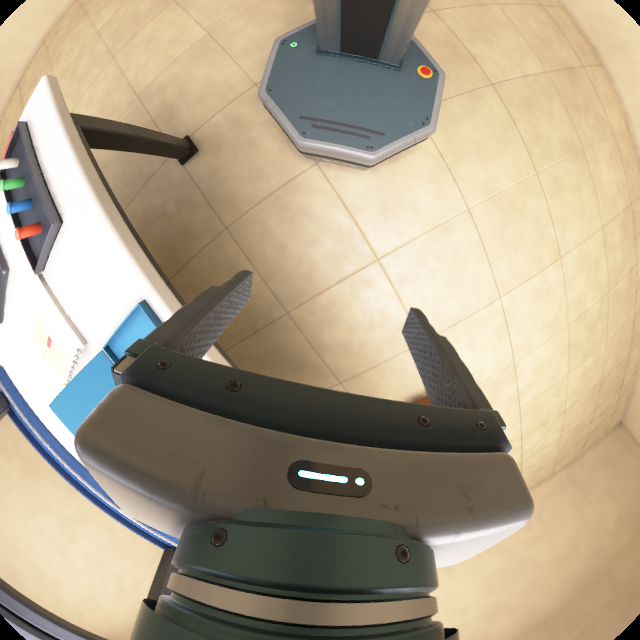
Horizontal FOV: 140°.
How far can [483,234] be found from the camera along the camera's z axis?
36.47 inches

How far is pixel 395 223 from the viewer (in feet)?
3.110

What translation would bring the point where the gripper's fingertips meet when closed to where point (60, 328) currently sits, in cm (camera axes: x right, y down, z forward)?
(-54.9, 3.2, 14.7)

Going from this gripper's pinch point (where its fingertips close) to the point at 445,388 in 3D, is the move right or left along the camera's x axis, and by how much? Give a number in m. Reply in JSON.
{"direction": "right", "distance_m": 0.058}

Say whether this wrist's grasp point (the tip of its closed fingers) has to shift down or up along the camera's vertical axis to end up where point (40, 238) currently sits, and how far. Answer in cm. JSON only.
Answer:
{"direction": "up", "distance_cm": 14.6}

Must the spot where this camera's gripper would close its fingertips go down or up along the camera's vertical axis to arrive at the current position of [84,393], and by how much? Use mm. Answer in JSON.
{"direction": "down", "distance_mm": 143}

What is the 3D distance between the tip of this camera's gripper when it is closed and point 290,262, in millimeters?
874

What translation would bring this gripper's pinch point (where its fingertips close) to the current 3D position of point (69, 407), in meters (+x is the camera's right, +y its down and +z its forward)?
(-0.443, 0.166, 0.080)

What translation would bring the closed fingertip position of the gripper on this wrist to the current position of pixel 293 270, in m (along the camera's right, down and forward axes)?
(-0.117, -0.189, 0.850)

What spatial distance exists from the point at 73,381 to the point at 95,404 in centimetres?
5.8

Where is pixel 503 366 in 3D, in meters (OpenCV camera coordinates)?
(1.024, 0.259, 1.198)

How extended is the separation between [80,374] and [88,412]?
6.8cm

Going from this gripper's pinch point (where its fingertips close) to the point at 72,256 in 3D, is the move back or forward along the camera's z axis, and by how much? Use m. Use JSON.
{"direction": "forward", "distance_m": 0.096}

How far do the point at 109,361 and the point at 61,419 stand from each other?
15.0 centimetres

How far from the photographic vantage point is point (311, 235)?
0.992 metres

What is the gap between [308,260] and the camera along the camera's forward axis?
1.036 m

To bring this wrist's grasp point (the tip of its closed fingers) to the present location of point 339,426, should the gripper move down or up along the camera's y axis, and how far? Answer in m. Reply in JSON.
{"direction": "down", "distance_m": 0.043}

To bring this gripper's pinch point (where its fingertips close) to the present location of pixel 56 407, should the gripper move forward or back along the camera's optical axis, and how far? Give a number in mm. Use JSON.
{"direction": "forward", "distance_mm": 61}

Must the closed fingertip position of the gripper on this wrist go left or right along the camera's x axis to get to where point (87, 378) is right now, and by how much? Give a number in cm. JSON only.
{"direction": "left", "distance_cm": 41.8}

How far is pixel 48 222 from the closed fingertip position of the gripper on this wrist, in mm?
538
